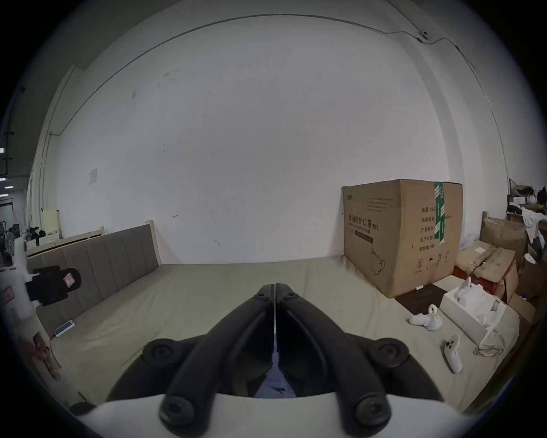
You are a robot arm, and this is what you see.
Say the depth of pixel (144, 225). A rough figure will do.
1011mm
What's the range from the camera to pixel (202, 134)? A rough figure will do.
1042mm
Need depth of pixel (230, 193) from the camera. A rough figure will do.
1092mm
